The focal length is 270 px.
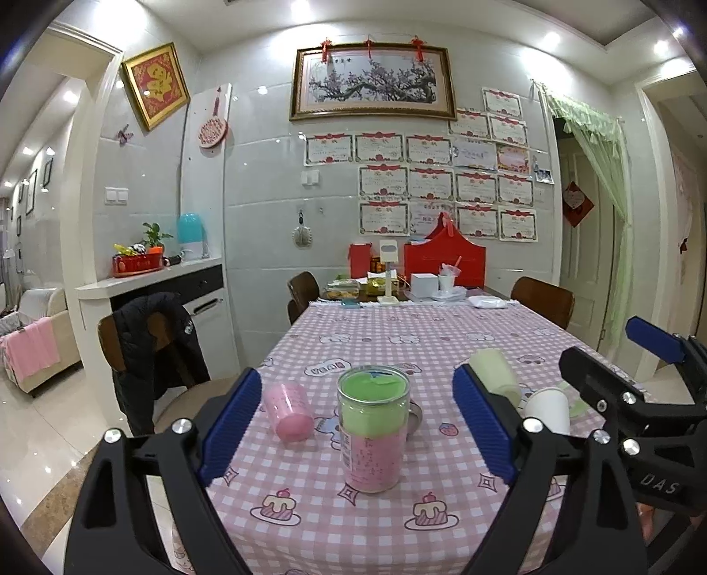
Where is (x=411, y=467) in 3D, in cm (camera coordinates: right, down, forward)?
(6.8, 20.8, 27.8)

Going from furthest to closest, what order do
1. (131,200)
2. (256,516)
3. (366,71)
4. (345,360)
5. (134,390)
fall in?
(366,71) → (131,200) → (134,390) → (345,360) → (256,516)

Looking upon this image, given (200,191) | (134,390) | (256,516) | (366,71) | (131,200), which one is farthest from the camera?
(200,191)

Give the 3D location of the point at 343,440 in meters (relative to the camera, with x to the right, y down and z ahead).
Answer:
(-0.012, 0.141, 0.239)

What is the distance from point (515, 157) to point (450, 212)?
1.959ft

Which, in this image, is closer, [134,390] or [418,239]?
[134,390]

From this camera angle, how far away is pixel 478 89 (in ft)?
3.955

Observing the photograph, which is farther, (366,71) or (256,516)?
(366,71)

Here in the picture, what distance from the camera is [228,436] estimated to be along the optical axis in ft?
0.257

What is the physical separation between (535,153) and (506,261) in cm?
75.7

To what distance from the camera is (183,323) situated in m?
0.919

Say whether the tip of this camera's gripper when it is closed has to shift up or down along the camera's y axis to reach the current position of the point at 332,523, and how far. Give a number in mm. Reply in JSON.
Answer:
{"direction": "down", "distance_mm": 191}

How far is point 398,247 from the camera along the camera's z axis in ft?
4.861

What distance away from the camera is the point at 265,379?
1.589ft

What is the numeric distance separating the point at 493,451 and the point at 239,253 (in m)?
1.677

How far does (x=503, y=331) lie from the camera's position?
2.284 feet

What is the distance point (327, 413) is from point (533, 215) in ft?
5.398

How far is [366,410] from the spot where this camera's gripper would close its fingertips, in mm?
107

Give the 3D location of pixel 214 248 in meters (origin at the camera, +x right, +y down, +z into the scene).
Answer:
(-0.878, -0.295, 1.518)

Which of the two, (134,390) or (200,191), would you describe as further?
(200,191)

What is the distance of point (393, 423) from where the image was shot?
22.4cm

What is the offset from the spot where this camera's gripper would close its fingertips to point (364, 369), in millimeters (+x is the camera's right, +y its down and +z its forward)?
(10, 40, 139)

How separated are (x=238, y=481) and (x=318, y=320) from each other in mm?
616

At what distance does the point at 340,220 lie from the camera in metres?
1.465

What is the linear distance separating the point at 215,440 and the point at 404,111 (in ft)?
5.453

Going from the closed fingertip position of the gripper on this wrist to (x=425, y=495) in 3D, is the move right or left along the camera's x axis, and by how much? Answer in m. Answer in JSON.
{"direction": "right", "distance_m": 0.077}

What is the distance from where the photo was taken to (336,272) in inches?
60.22
